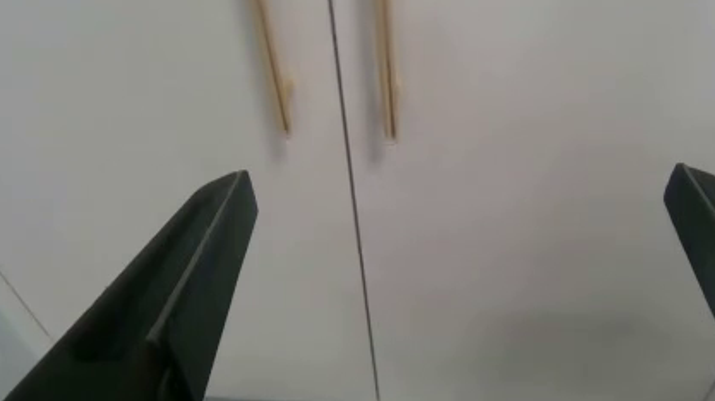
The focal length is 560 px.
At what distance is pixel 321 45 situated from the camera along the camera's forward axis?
389 millimetres

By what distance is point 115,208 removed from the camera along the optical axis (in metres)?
0.539

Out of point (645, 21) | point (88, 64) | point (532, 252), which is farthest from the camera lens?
point (532, 252)

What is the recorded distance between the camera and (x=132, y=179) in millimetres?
508

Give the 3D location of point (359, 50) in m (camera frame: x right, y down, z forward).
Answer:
(0.002, -0.103, 0.388)

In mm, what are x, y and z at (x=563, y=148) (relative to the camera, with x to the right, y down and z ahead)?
(159, -41, 417)

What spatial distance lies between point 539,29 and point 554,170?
0.124 m

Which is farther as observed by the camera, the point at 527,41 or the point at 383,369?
the point at 383,369

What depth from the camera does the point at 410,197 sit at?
18.81 inches

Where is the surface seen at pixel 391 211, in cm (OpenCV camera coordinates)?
(3.1, 1.0, 49.1)

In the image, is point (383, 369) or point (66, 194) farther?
point (383, 369)

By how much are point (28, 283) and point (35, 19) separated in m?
0.345

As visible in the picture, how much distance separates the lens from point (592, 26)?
0.348 meters

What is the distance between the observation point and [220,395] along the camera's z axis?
2.542 ft

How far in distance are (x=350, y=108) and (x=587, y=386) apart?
476 mm

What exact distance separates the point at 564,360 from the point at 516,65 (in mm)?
393

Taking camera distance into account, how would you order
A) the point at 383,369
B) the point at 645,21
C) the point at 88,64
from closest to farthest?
the point at 645,21 → the point at 88,64 → the point at 383,369

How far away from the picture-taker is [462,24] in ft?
1.190

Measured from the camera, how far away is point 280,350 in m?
0.679

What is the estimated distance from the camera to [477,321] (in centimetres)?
58.8

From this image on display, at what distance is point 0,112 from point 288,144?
229mm

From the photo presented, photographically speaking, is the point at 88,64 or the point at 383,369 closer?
the point at 88,64

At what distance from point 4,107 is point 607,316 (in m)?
0.576
